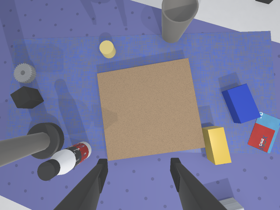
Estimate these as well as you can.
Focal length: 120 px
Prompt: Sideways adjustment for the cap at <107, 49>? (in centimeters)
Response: 8 cm to the left or so.

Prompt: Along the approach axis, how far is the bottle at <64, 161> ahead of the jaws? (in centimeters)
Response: About 9 cm along the axis.

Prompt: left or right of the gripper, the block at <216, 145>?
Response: Confirmed: right.

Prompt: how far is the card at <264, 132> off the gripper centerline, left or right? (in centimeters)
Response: Something like 30 cm to the right.

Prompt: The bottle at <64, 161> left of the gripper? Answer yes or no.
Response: yes

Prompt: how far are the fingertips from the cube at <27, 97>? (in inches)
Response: The fingertips are 13 in from the cube at <27, 97>.

